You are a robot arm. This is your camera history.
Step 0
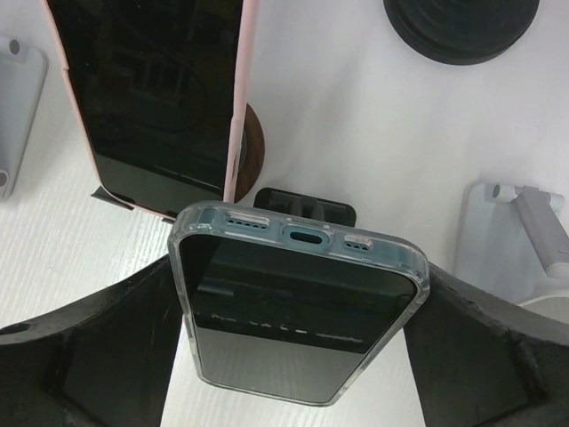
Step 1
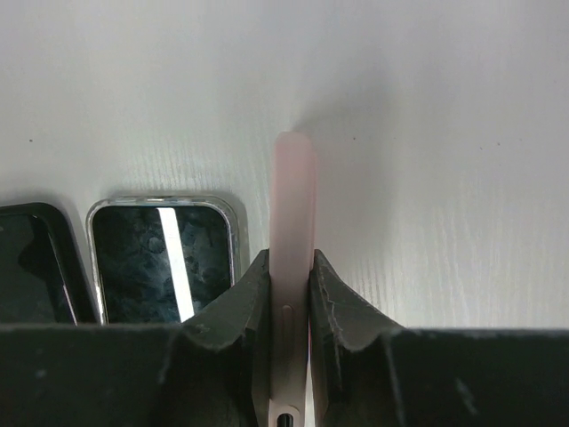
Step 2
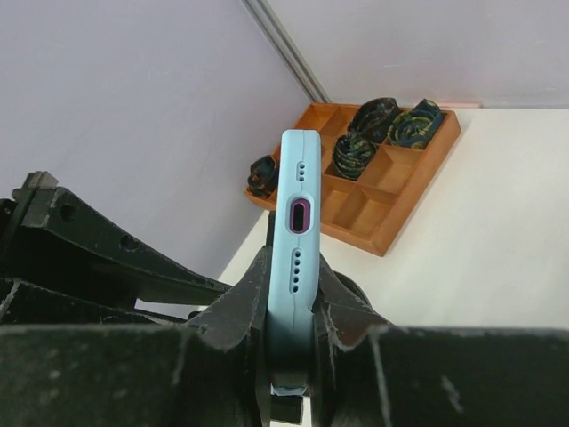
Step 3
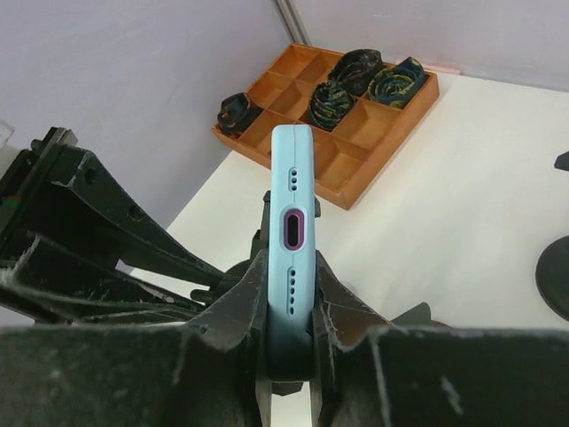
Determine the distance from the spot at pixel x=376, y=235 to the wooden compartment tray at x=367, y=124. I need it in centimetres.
21.7 cm
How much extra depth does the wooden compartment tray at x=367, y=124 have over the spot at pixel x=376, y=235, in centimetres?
11.2 cm
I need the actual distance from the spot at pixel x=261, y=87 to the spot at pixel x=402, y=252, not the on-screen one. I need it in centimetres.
46.2 cm
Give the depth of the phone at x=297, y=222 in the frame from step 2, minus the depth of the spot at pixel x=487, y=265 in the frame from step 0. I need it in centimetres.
-15.6 cm
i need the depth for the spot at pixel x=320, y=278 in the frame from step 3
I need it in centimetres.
10.7 cm
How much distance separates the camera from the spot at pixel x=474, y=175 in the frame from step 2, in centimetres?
57.3 cm
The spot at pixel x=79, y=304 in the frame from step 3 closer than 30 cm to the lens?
yep
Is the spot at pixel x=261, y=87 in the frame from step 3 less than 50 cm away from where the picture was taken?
nope
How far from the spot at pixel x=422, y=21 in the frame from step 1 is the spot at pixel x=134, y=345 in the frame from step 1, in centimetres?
17.0 cm
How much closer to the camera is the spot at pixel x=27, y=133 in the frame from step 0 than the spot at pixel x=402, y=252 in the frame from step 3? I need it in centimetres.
25.9 cm
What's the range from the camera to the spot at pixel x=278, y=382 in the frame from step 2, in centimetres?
9.7 cm
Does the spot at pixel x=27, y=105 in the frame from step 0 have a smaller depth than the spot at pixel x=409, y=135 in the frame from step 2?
yep
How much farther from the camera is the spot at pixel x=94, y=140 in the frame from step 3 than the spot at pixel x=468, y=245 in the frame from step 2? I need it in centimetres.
13.4 cm
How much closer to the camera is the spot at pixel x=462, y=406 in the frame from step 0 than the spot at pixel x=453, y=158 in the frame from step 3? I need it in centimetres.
47.8 cm
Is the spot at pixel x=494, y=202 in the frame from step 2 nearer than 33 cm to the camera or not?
nope
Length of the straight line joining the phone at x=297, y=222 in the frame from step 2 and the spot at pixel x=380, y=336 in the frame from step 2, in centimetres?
7.0 cm
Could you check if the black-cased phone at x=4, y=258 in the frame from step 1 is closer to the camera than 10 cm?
nope
